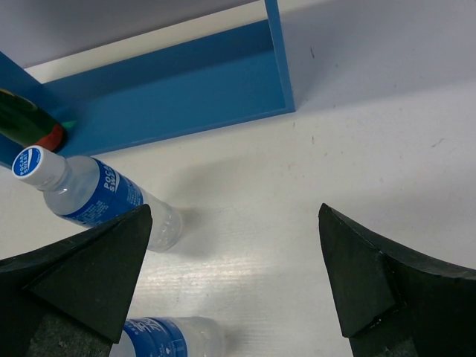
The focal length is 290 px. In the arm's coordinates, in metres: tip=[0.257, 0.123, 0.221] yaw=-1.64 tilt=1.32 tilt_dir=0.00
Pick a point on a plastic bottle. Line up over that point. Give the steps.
Plastic bottle: at (85, 191)
Going straight down, the gripper lands at: (292, 269)
Error right in the image ~ -0.150 m
Error up in the image ~ 0.046 m
Image right, in the arm's axes = (cos(yaw), sin(yaw)) = (cos(-1.64), sin(-1.64)) = (-0.069, -0.998)
Image up, in the arm's axes = (-sin(yaw), cos(yaw)) = (0.998, -0.069)
Move = error right * image right + error up * image up = -0.150 * (-0.069, -0.998) + 0.046 * (0.998, -0.069) = (0.056, 0.147) m
Goal = tip + move = (0.257, 0.123) + (0.056, 0.147) = (0.313, 0.270) m
Distance to move = sqrt(0.056**2 + 0.147**2) = 0.157 m
Lined up to begin with (within 0.02 m)? 0.157 >= 0.02, so no
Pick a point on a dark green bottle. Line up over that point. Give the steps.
Dark green bottle: at (25, 123)
Going straight down, the gripper lands at: (292, 269)
Error right in the image ~ -0.378 m
Error up in the image ~ 0.211 m
Image right, in the arm's axes = (cos(yaw), sin(yaw)) = (cos(-1.64), sin(-1.64)) = (-0.069, -0.998)
Image up, in the arm's axes = (-sin(yaw), cos(yaw)) = (0.998, -0.069)
Move = error right * image right + error up * image up = -0.378 * (-0.069, -0.998) + 0.211 * (0.998, -0.069) = (0.237, 0.363) m
Goal = tip + move = (0.257, 0.123) + (0.237, 0.363) = (0.494, 0.486) m
Distance to move = sqrt(0.237**2 + 0.363**2) = 0.434 m
Lined up to begin with (within 0.02 m)? 0.434 >= 0.02, so no
